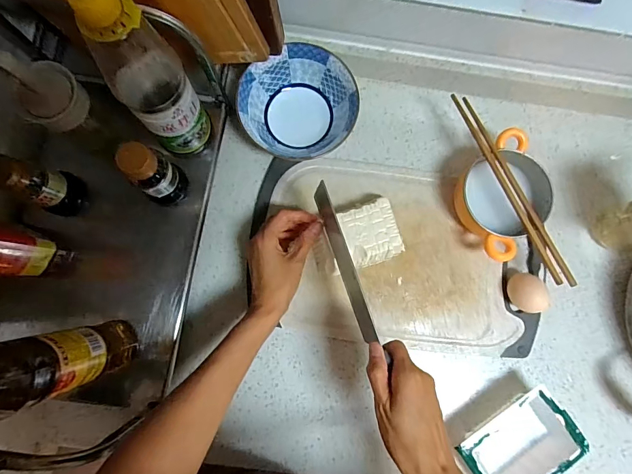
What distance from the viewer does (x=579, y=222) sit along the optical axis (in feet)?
1.729

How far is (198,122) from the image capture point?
1.433 feet

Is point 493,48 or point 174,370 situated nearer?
point 174,370

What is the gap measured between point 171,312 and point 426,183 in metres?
0.369

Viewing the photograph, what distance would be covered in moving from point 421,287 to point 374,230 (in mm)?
105

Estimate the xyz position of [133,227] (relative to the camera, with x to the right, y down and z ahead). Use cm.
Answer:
(-22.9, -1.2, 47.8)

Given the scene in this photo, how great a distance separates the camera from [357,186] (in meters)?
0.518

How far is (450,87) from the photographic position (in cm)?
54.1

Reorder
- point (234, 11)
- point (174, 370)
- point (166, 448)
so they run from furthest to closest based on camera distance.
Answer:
1. point (174, 370)
2. point (234, 11)
3. point (166, 448)

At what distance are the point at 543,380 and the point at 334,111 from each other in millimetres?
450

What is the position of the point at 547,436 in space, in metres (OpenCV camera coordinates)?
(0.294, 0.253, 0.485)

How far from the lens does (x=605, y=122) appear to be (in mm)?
546

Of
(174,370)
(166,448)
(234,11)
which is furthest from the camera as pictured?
(174,370)

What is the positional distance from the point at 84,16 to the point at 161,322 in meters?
0.322

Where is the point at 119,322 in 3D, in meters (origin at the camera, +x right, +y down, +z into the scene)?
(-0.226, 0.099, 0.440)

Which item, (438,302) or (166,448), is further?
(438,302)

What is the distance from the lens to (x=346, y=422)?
18.91 inches

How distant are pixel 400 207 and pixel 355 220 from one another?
80 millimetres

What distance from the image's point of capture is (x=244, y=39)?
39.8 centimetres

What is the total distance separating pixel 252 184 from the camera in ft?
1.710

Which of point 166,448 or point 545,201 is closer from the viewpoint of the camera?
point 166,448

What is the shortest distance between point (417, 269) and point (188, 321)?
0.302 metres

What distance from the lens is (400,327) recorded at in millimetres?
492
